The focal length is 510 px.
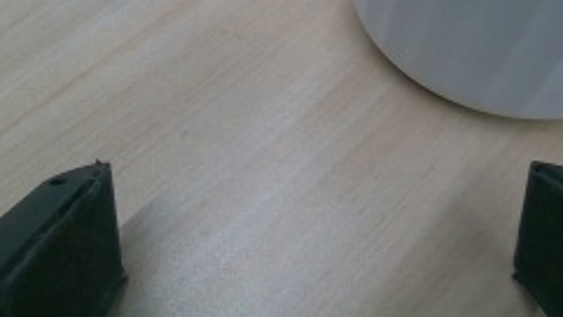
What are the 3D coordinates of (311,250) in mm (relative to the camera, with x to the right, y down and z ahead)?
(6, 19, 104)

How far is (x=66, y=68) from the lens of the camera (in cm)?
12.5

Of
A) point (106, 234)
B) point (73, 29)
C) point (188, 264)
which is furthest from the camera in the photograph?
point (73, 29)

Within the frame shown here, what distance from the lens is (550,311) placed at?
8.5cm

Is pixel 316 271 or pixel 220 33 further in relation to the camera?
pixel 220 33

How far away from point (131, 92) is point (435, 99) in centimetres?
7.3

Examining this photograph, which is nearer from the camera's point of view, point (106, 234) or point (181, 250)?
point (106, 234)

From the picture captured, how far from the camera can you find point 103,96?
12.1 centimetres

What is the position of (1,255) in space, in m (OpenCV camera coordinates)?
(-0.034, 0.012, 0.060)

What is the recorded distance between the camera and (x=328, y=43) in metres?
0.131

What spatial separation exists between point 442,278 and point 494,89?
0.041m

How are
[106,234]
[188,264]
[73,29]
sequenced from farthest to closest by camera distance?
[73,29] > [188,264] > [106,234]

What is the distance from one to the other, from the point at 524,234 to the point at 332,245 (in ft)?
0.118

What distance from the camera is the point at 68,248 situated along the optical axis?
0.070 meters

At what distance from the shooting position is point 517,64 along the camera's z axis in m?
0.101

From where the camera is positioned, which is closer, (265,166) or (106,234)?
(106,234)

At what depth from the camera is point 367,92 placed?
124 millimetres

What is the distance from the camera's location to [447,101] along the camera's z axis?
0.123 meters

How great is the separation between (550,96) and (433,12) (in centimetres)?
3.1

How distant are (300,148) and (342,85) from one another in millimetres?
21

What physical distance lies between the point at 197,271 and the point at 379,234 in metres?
0.038

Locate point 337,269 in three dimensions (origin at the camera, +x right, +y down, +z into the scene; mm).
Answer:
(11, 22, 103)

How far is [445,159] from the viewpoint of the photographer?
115 mm
